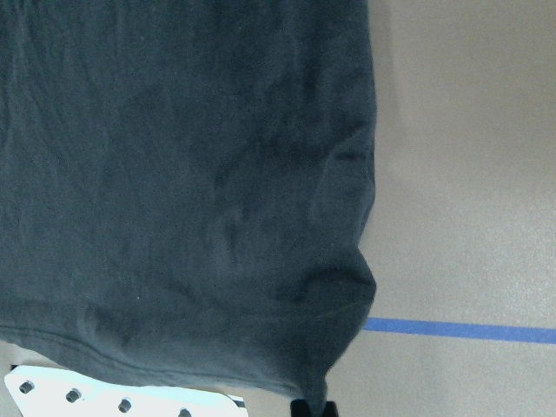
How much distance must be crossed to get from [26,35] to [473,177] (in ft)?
0.875

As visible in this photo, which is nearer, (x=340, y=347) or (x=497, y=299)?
(x=340, y=347)

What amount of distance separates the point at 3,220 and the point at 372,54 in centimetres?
29.7

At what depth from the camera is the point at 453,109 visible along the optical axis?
0.612 ft

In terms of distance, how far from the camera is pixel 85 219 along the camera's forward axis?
28.7 centimetres

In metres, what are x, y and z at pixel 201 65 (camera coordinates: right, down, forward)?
(-0.041, -0.076, 0.214)

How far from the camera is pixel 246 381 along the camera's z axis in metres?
0.254

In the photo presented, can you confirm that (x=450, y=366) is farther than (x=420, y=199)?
Yes

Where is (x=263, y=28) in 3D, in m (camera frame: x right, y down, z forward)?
(-0.008, -0.087, 0.196)

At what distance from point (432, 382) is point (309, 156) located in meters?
0.163

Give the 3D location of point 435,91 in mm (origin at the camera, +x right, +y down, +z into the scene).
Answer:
(72, -54, 186)

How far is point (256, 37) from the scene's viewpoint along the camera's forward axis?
19.9 cm

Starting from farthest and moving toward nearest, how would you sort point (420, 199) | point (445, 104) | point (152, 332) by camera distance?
1. point (152, 332)
2. point (420, 199)
3. point (445, 104)

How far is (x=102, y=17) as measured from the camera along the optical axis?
220mm

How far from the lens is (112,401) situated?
1.168ft

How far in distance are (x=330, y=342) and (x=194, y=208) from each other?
11.5cm

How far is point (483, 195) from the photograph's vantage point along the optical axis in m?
0.198

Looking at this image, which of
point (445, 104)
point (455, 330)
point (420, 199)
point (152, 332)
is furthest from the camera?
point (152, 332)

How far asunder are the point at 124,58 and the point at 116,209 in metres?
0.100

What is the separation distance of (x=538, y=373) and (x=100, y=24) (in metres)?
0.314

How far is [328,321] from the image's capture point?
204 mm

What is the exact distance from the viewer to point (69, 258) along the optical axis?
0.305m
